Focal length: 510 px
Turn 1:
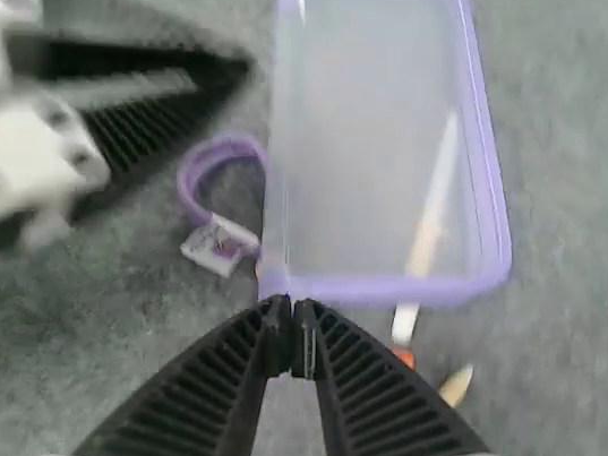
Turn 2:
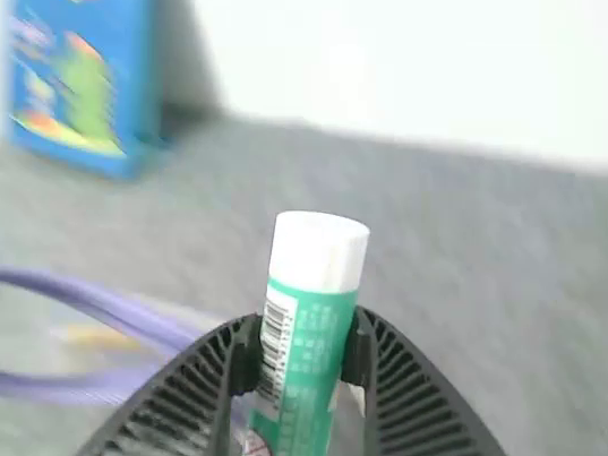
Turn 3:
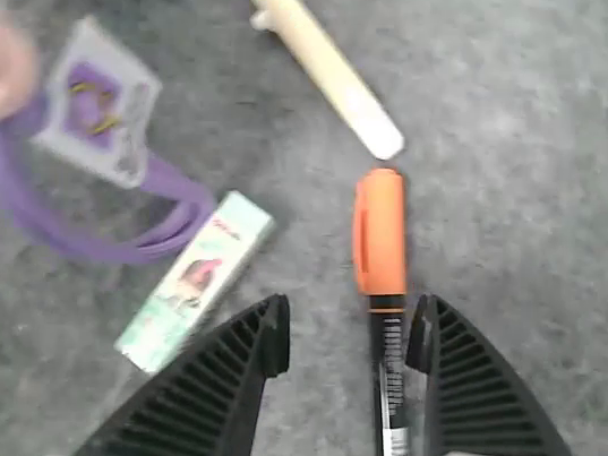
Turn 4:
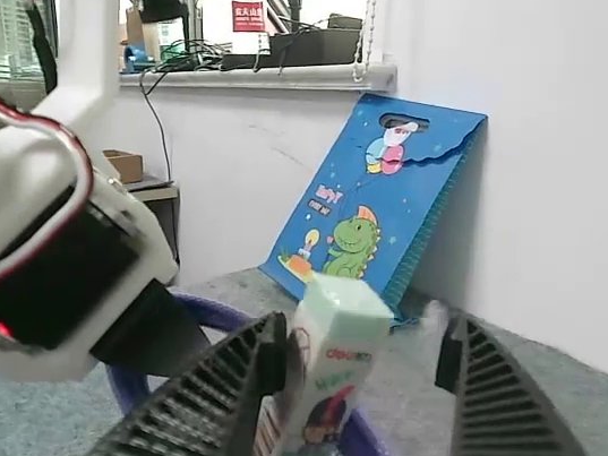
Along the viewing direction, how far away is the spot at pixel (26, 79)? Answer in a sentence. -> The camera is 239.4 cm from the spot at pixel (26, 79).
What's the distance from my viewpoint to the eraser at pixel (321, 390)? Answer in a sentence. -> The camera is 12.8 cm from the eraser at pixel (321, 390).
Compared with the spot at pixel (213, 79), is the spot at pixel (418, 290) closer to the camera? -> yes
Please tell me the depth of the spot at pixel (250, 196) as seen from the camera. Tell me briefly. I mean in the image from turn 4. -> 96.7 cm from the camera.
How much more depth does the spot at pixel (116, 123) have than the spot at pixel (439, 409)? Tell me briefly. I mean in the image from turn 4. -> 117.4 cm behind.
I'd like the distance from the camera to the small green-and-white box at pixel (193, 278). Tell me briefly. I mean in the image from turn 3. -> Roughly 16.2 cm.
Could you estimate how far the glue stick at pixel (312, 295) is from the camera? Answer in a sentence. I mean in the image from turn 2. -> It's 11.9 cm away.
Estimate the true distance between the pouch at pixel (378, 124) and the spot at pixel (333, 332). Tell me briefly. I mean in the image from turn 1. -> Looks like 21.0 cm.
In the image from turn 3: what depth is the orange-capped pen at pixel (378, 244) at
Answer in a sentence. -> It's about 16.4 cm away.
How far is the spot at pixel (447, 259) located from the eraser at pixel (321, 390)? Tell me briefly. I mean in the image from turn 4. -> 49.0 cm or so.
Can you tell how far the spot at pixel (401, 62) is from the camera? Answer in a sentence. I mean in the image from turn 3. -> It's about 18.3 cm away.
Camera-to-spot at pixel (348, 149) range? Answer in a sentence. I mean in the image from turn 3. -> I'd say 18.0 cm.
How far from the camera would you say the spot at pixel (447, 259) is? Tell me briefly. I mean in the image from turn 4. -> Somewhere near 59.0 cm.
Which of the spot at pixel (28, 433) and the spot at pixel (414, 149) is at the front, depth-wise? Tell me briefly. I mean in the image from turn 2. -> the spot at pixel (28, 433)
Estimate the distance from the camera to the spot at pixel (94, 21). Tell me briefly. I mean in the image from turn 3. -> Maybe 19.6 cm.
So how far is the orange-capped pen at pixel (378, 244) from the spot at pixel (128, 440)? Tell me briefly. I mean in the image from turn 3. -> Estimated: 10.0 cm.
